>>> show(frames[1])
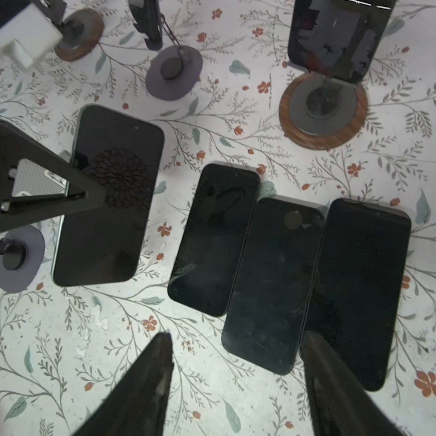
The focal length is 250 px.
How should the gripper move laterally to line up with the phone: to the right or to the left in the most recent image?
Right
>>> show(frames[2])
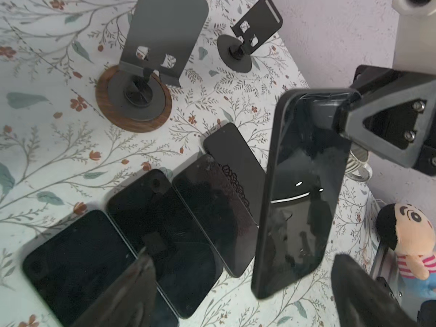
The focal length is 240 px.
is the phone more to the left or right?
Right
